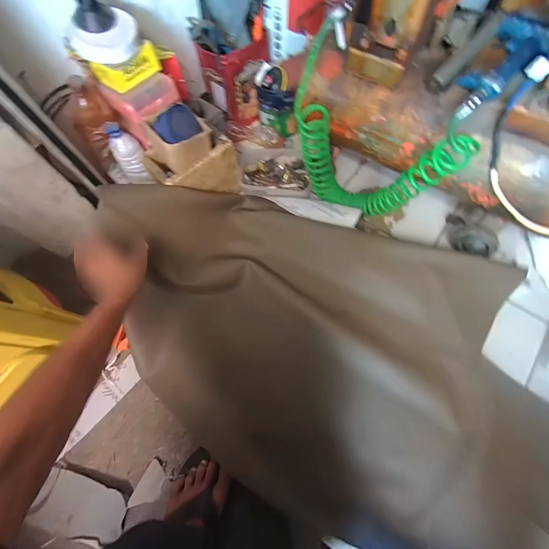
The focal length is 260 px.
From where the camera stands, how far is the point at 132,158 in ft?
2.223

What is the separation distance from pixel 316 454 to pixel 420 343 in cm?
33.6

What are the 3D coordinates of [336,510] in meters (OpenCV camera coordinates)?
(0.121, 0.458, 0.504)

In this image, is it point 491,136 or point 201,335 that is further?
point 201,335

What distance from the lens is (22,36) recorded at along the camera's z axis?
1.697 ft

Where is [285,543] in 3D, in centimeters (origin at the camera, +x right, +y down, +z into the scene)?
(2.1, 51.2, 49.4)

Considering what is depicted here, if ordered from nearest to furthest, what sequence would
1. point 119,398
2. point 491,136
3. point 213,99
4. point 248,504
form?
1. point 491,136
2. point 248,504
3. point 119,398
4. point 213,99

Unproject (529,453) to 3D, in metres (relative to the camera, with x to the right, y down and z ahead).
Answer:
(0.508, 0.356, 0.517)

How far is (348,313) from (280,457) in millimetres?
351

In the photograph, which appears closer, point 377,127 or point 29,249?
point 377,127

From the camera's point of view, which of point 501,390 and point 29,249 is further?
point 29,249

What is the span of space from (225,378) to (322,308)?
0.287 metres

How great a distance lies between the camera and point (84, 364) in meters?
0.334

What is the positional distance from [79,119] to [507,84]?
0.862 metres

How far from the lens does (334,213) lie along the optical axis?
0.671 meters

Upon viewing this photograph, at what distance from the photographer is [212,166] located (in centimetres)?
64.6

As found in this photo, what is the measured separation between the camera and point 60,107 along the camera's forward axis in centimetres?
60.2

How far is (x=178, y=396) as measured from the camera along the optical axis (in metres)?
0.574

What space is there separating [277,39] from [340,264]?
0.704 meters

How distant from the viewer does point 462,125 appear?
50.7 centimetres

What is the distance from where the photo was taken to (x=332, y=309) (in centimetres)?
63.1

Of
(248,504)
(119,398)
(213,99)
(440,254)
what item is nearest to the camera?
(248,504)

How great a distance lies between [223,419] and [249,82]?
911 millimetres
